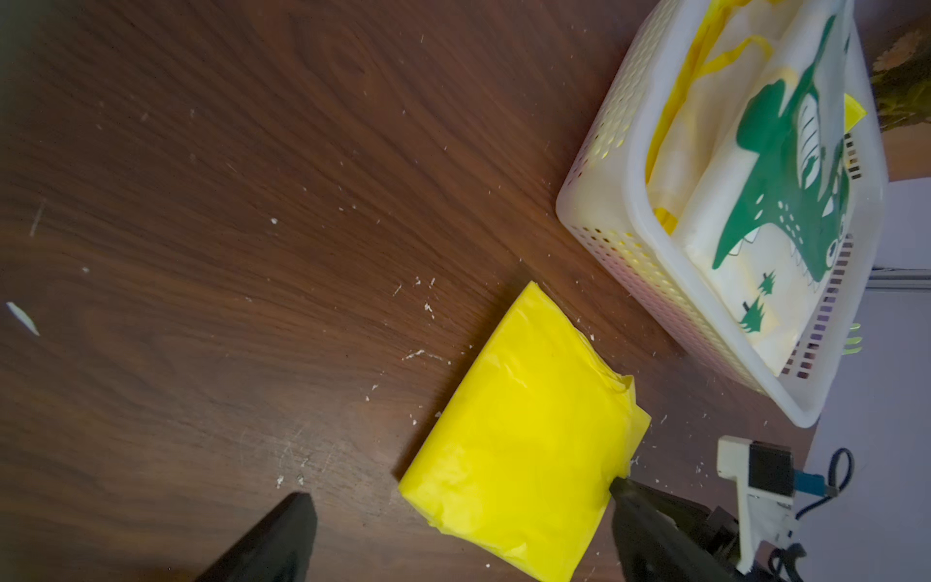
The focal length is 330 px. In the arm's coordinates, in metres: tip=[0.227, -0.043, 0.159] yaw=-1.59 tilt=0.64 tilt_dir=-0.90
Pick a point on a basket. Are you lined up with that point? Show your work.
Basket: pixel (602, 207)
Spot straight below the gripper: (359, 377)
Error right in the image ≈ 0.131 m
Error up in the image ≈ 0.102 m
Image right, in the arm's axes = (cos(yaw), sin(yaw)) = (cos(-1.59), sin(-1.59)) = (-0.019, -1.000)
Image up, in the arm's axes = (-sin(yaw), cos(yaw)) = (1.000, -0.019)
Move = error right * image right + error up * image up = 0.131 * (-0.019, -1.000) + 0.102 * (1.000, -0.019) = (0.100, -0.133) m
Target = tip + move = (0.227, -0.043) + (0.100, -0.133) = (0.327, -0.176) m
Distance to move = sqrt(0.100^2 + (-0.133)^2) = 0.166 m
Lined up (within 0.02 m)? 0.166 >= 0.02, so no
